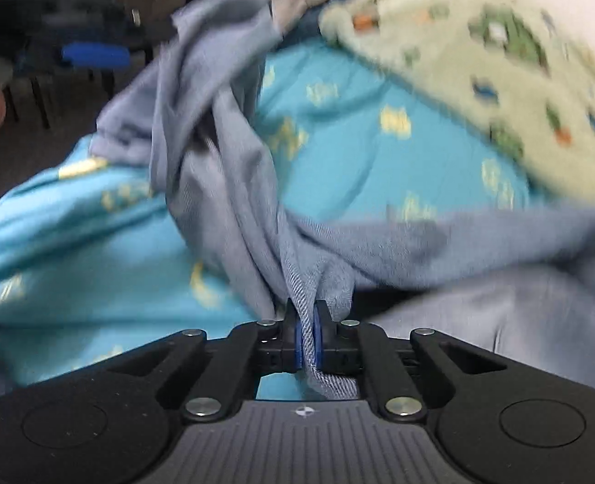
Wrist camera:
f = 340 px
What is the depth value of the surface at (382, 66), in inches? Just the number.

23.1

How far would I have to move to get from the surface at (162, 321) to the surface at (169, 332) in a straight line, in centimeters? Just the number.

1.1

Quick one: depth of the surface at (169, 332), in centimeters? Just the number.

23.5

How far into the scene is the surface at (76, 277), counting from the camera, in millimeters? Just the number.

252

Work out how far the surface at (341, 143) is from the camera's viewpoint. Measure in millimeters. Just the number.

426

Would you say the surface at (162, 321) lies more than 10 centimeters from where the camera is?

Yep.

